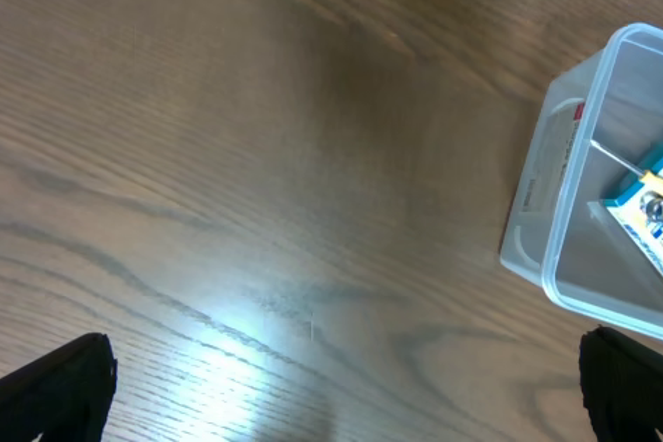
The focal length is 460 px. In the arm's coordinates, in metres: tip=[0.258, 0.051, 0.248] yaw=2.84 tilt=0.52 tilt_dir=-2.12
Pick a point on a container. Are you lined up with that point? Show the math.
Container: at (659, 90)
Where the gripper would land: (314, 247)
Error right in the image ≈ 0.280 m
Error up in the image ≈ 0.129 m
Image right, in the arm's axes = (cos(yaw), sin(yaw)) = (cos(2.84), sin(2.84)) = (-0.955, 0.297)
Image up, in the arm's axes = (-sin(yaw), cos(yaw)) = (-0.297, -0.955)
Move = error right · image right + error up · image up = 0.280 · (-0.955, 0.297) + 0.129 · (-0.297, -0.955) = (-0.306, -0.040) m
Goal = tip + move = (0.258, 0.051) + (-0.306, -0.040) = (-0.048, 0.011) m
Distance to move = √((-0.306)² + (-0.040)²) = 0.309 m
Lined up (within 0.02 m)? 0.309 ≥ 0.02, so no
